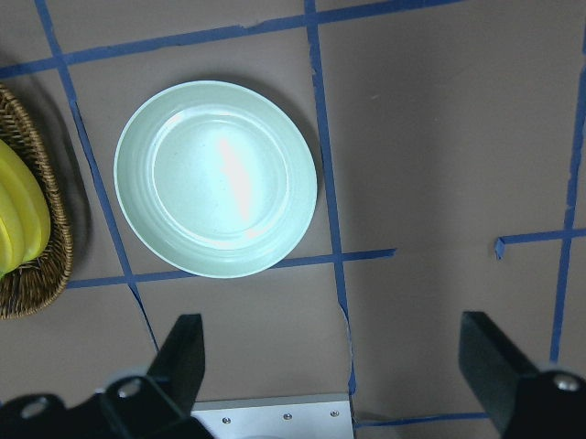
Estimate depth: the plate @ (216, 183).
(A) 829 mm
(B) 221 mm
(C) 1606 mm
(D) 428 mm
D
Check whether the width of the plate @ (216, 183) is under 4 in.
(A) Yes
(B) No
B
